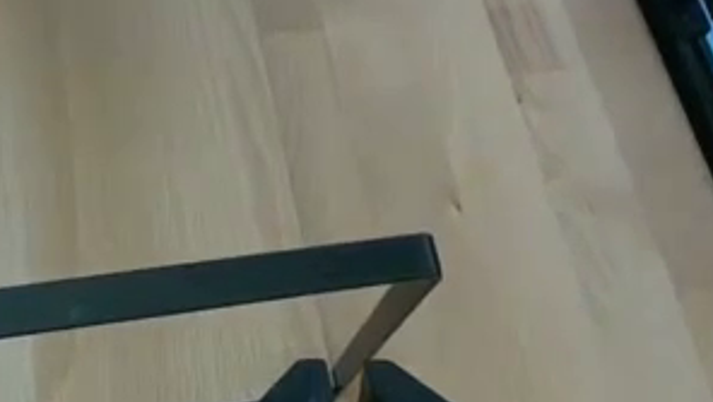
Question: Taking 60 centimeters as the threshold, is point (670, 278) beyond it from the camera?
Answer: no

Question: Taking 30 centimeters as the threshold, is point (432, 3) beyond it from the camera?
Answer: yes

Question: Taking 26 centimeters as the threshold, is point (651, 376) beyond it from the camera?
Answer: yes

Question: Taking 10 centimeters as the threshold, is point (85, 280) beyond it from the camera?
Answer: yes

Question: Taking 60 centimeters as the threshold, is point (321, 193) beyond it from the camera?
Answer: no

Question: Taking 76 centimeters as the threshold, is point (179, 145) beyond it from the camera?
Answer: no

